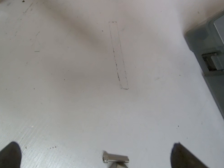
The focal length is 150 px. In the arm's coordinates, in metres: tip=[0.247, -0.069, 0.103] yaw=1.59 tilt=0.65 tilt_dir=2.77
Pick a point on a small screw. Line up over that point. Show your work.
Small screw: pixel (115, 159)
Going straight down, the gripper lands at: (72, 121)
Error right in the picture ~ 0.054 m
Error up in the picture ~ -0.045 m
Picture right, in the arm's axes = (cos(yaw), sin(yaw)) = (cos(1.59), sin(1.59)) = (-0.019, 1.000)
Picture up, in the arm's axes = (-sin(yaw), cos(yaw)) = (-1.000, -0.019)
Move = error right * picture right + error up * picture up = 0.054 * (-0.019, 1.000) + (-0.045) * (-1.000, -0.019) = (0.044, 0.055) m
Goal = tip + move = (0.247, -0.069) + (0.044, 0.055) = (0.291, -0.014) m
Length of the move = sqrt(0.044**2 + 0.055**2) = 0.070 m
Lined up before moving (within 0.02 m)? 0.070 >= 0.02, so no
